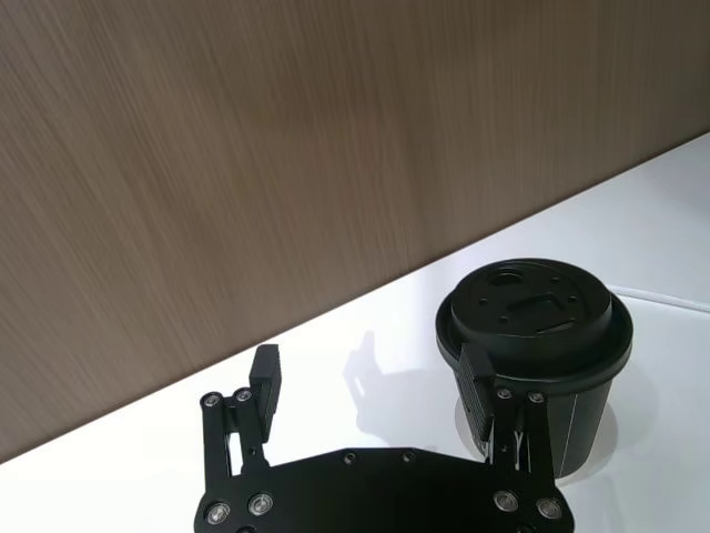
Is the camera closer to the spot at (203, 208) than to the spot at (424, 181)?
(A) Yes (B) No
A
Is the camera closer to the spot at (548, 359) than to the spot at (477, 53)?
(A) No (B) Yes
B
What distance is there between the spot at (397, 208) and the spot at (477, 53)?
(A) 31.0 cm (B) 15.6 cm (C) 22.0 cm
B
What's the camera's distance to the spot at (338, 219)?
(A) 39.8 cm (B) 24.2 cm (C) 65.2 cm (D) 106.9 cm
A
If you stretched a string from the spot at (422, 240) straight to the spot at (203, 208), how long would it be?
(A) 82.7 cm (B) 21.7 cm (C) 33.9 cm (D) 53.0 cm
B
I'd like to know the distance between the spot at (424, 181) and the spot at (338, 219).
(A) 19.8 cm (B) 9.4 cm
B
